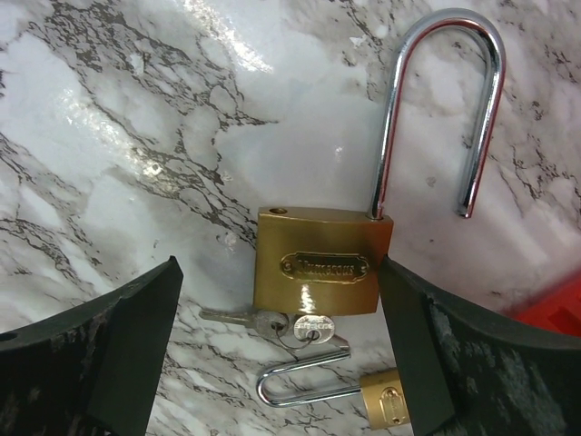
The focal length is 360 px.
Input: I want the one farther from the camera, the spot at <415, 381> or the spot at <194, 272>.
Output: the spot at <194, 272>
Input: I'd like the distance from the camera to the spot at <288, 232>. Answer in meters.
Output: 0.145 m
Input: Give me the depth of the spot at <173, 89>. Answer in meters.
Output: 0.141 m
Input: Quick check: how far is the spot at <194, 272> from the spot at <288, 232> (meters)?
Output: 0.054 m
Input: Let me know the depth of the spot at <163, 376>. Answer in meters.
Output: 0.188 m
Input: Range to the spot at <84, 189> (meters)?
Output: 0.154 m
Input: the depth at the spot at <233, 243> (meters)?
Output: 0.163 m
